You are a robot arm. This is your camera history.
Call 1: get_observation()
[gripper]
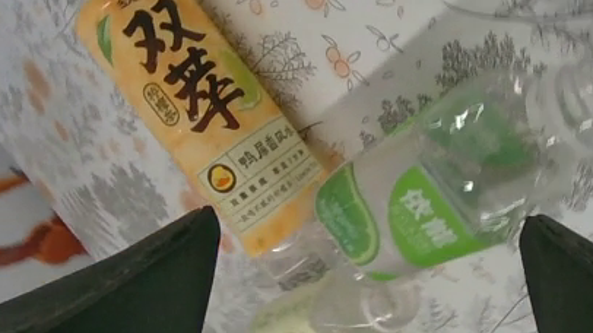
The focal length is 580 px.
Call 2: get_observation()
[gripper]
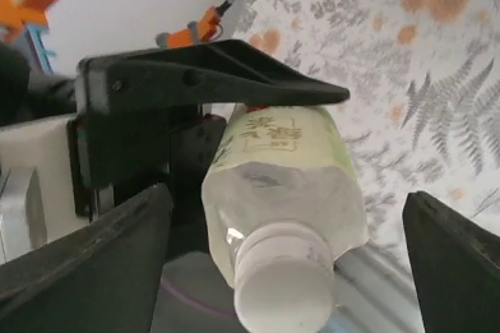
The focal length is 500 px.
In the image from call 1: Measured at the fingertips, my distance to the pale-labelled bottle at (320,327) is 8 in.
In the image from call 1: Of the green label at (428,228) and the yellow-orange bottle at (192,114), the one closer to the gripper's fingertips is the green label.
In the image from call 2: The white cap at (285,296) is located 1 in from the end effector's fingertips.
